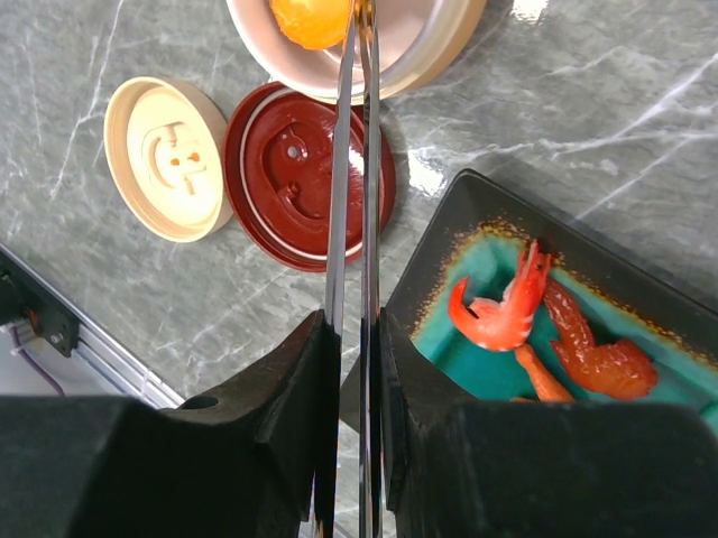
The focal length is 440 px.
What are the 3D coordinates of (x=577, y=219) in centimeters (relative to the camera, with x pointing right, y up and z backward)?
(10.6, 2.4, -22.3)

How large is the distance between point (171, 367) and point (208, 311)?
107 mm

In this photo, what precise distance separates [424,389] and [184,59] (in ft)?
0.979

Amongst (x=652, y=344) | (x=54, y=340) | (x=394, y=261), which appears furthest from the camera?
(x=54, y=340)

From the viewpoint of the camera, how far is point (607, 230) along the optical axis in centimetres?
21.8

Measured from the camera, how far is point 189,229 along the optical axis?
0.339 metres

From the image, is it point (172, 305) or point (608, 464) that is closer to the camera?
point (608, 464)

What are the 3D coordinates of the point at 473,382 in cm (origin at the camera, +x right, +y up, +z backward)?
(6.6, -7.2, -27.4)

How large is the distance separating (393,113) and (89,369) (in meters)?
0.495

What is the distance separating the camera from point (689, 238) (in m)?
0.204

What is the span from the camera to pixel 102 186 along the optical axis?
0.386 metres

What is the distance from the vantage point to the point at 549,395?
24.0cm

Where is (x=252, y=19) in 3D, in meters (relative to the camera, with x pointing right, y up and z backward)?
(-0.053, 0.115, -0.203)

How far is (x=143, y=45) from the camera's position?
30.6 centimetres

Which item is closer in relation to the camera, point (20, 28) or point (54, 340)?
point (20, 28)

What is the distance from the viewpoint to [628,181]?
0.206 m

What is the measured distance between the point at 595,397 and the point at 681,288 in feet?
0.238

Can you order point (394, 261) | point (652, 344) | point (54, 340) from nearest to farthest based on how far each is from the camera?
point (652, 344) → point (394, 261) → point (54, 340)

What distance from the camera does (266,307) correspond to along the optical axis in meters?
0.348

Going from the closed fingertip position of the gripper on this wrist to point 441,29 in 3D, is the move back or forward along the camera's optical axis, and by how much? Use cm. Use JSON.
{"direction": "forward", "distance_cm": 2.3}

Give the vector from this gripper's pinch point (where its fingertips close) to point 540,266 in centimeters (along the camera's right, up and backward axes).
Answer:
(8.9, 1.9, -6.3)

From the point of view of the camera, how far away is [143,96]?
312 mm

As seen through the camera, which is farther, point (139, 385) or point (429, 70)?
point (139, 385)

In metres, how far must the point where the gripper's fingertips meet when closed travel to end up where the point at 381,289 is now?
0.143

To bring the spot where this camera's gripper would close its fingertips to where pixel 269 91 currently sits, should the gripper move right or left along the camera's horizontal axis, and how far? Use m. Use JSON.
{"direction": "left", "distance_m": 0.052}

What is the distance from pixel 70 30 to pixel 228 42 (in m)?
0.156

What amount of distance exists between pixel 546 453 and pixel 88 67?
41.9cm
